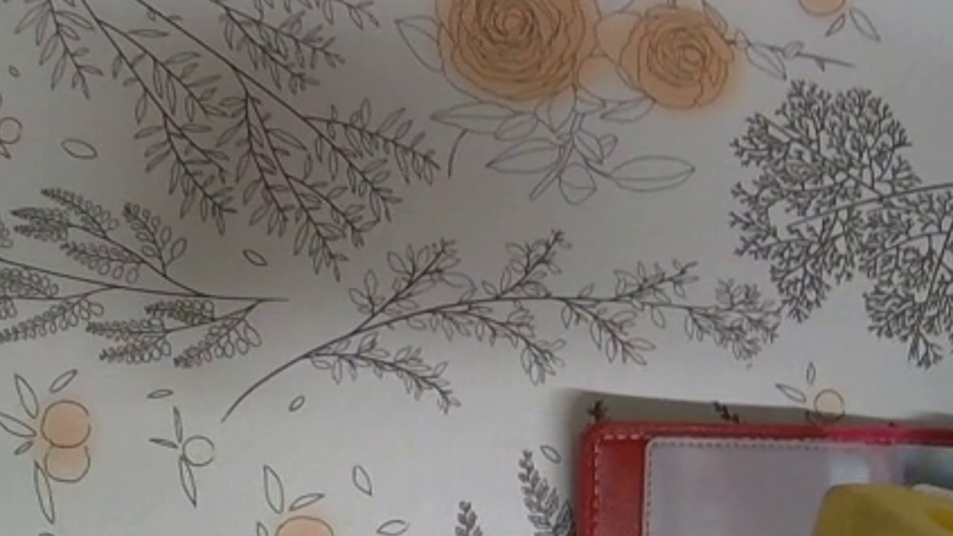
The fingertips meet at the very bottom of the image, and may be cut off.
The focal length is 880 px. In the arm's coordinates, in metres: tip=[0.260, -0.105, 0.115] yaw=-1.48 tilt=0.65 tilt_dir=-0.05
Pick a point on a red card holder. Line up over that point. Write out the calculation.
Red card holder: pixel (618, 444)
Where the gripper would land: (332, 450)
Offset right in the image ≈ 0.063 m
Offset up in the image ≈ 0.000 m
Image right, in the arm's axes = (cos(yaw), sin(yaw)) = (cos(-1.48), sin(-1.48)) = (0.091, -0.996)
Image up, in the arm's axes = (-sin(yaw), cos(yaw)) = (0.996, 0.091)
Move = offset right · image right + offset up · image up = 0.063 · (0.091, -0.996) + 0.000 · (0.996, 0.091) = (0.006, -0.063) m
Target = tip + move = (0.260, -0.105) + (0.006, -0.063) = (0.266, -0.168) m
Length of the move = √(0.006² + (-0.063)²) = 0.063 m
Lined up to begin with (within 0.02 m)? 0.063 ≥ 0.02, so no
